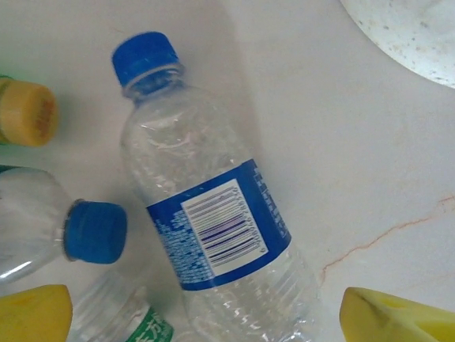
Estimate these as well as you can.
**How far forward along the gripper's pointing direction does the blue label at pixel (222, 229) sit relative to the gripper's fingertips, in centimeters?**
Approximately 3.4cm.

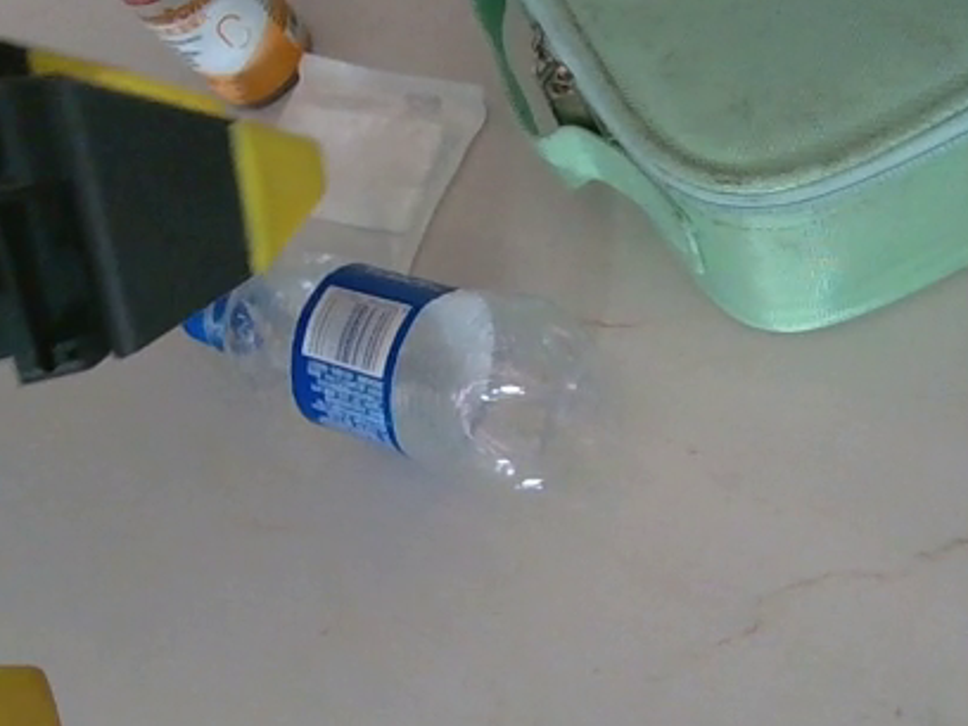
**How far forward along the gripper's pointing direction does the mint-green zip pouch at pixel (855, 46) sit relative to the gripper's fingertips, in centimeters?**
Approximately 16.9cm.

